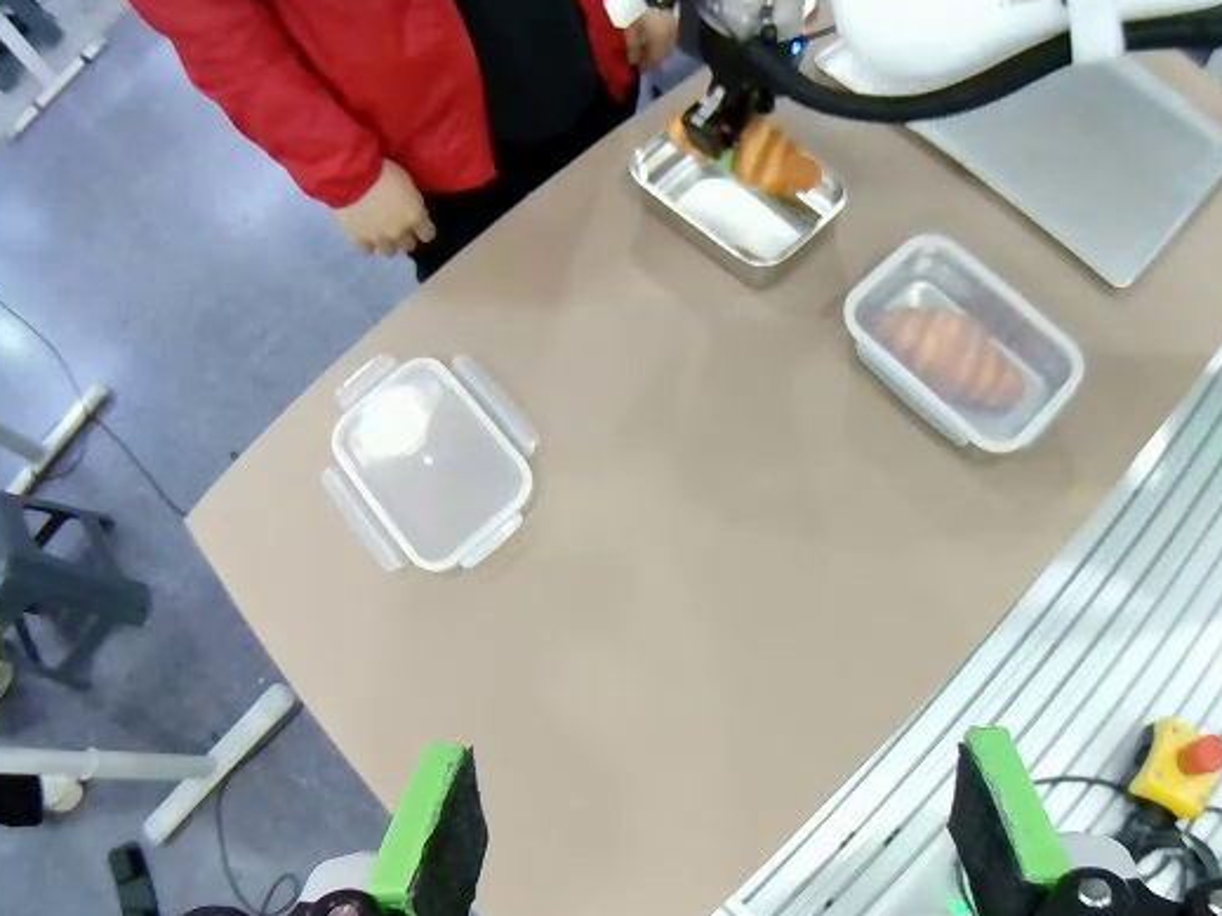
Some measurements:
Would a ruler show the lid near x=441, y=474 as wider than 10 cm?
yes

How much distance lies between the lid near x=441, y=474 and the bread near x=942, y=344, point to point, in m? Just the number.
0.456

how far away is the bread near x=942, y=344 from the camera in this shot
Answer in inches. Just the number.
28.6

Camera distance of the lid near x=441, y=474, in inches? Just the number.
28.5

